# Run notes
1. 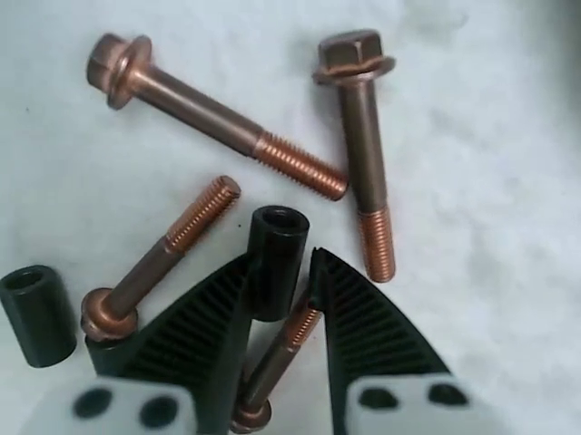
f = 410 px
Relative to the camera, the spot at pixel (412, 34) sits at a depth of 11.2 cm.
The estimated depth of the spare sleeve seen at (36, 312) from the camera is 15.1 cm.
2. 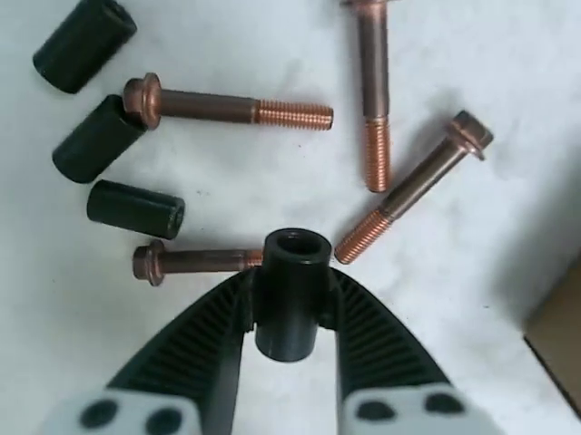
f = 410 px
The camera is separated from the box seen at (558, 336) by 16.3 cm.
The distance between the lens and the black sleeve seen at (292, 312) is 12.0 cm.
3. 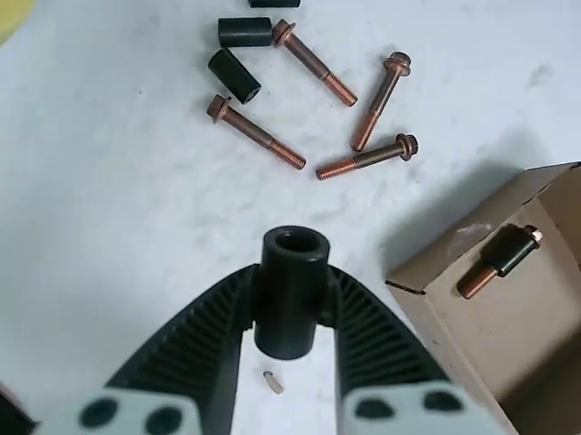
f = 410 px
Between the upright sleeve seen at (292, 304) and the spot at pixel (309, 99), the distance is 19.8 cm.
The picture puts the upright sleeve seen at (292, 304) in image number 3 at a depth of 11.8 cm.
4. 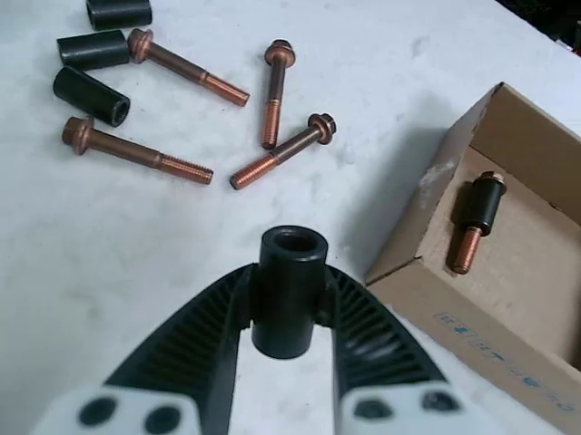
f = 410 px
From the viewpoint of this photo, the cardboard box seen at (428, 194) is 21.6 cm away.
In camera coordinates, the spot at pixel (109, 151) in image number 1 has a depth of 13.6 cm.
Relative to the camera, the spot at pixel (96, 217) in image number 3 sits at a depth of 25.4 cm.
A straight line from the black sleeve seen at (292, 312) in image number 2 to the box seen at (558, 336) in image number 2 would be 11.6 cm long.
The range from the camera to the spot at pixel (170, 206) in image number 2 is 16.0 cm.
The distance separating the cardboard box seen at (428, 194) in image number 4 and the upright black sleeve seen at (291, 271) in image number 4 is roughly 12.8 cm.
